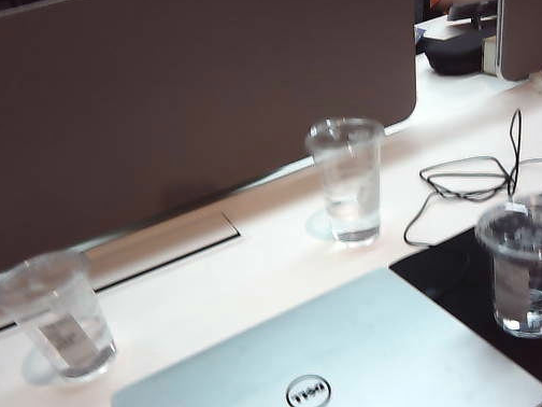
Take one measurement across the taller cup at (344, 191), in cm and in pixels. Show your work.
Real size: about 15.9 cm
Edge pixels: (344, 118), (344, 242)
Size in the image = 242 - 118 = 124 px
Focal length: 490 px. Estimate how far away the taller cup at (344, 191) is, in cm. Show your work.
Distance = focal length * real size / size in the image = 490 * 15.9 / 124 = 62.8 cm
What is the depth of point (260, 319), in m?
0.566
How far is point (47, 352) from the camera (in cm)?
51.1
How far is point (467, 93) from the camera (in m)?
1.036
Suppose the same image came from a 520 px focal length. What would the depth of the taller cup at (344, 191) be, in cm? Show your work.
Distance = focal length * real size / size in the image = 520 * 15.9 / 124 = 66.7 cm
